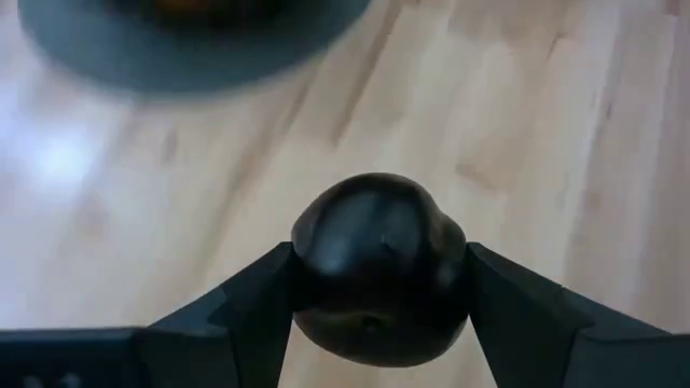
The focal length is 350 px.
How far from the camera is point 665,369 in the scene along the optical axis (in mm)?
44

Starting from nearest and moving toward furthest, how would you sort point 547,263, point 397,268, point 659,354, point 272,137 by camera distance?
point 659,354, point 397,268, point 547,263, point 272,137

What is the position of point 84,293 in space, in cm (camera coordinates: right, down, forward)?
(-17.7, 6.5, 23.1)

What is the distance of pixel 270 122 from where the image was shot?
0.27 m

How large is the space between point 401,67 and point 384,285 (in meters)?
0.24

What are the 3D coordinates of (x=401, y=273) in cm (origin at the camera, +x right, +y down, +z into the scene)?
(1.3, 1.9, 8.5)

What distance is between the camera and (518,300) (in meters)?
0.07

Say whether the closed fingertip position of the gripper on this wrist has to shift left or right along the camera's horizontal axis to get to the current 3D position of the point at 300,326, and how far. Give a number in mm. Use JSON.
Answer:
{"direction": "left", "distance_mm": 24}

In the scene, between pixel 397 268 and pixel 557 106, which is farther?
pixel 557 106

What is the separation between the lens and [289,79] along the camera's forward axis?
0.28 metres

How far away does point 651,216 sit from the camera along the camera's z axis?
0.24 meters

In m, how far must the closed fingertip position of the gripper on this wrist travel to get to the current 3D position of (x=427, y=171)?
0.15

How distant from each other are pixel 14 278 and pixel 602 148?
424mm

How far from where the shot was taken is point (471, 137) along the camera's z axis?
259 millimetres

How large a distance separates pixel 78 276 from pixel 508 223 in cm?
29.6

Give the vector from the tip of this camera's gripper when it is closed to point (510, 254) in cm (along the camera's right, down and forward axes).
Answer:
(9.8, 1.9, 12.2)

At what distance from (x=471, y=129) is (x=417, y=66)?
0.07 meters

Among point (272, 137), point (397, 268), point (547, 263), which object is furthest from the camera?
point (272, 137)

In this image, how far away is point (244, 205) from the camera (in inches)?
9.77

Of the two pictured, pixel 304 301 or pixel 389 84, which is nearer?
pixel 304 301

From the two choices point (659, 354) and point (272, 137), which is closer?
point (659, 354)

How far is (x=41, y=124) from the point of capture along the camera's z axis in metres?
0.27

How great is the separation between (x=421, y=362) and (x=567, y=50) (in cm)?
29.5

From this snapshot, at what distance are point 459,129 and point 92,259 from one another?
278 millimetres

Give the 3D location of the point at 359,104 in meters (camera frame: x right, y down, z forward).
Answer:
(0.009, -0.072, 0.271)

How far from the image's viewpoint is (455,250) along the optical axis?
0.10 meters

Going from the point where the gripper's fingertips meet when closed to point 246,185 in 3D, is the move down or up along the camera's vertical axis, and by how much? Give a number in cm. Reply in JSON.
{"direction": "up", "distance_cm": 2.7}
